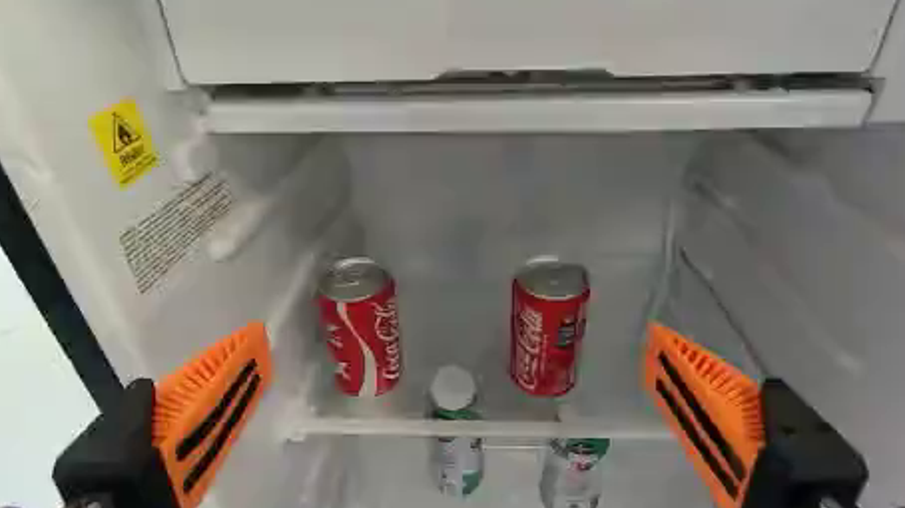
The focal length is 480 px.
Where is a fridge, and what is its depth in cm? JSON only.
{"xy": [449, 10], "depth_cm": 21.2}
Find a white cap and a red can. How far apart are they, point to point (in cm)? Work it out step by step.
White cap: at (453, 389), depth: about 43.5 cm
Red can: at (355, 289), depth: about 34.6 cm
Difference across the image: about 12.3 cm
Depth difference = 43.5 - 34.6 = 8.9 cm
Distance = sqrt(difference across the image^2 + depth difference^2) = sqrt(12.3^2 + 8.9^2) = 15.2 cm
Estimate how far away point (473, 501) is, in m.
0.492
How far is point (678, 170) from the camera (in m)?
0.534
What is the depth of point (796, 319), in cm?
36.3
